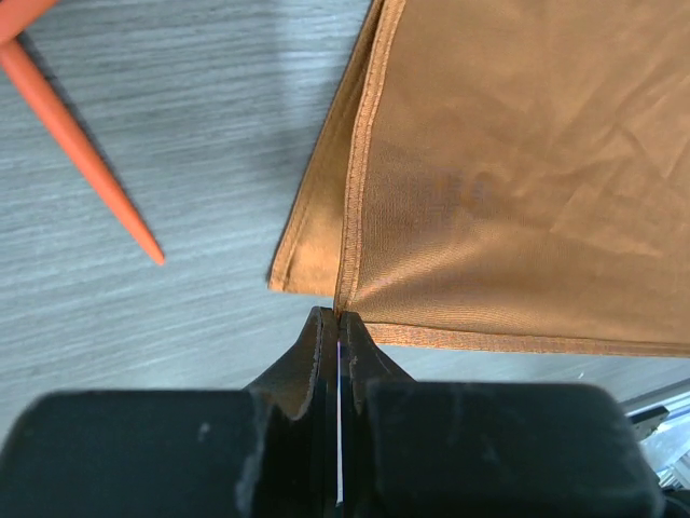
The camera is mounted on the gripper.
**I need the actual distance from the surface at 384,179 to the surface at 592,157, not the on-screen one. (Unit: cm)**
About 11.7 centimetres.

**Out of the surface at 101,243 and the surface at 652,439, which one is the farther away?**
The surface at 652,439.

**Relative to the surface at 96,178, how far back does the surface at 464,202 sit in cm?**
About 5.5 centimetres.

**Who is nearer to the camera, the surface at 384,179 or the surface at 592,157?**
The surface at 384,179.

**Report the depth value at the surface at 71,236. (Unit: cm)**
About 16.7 centimetres.

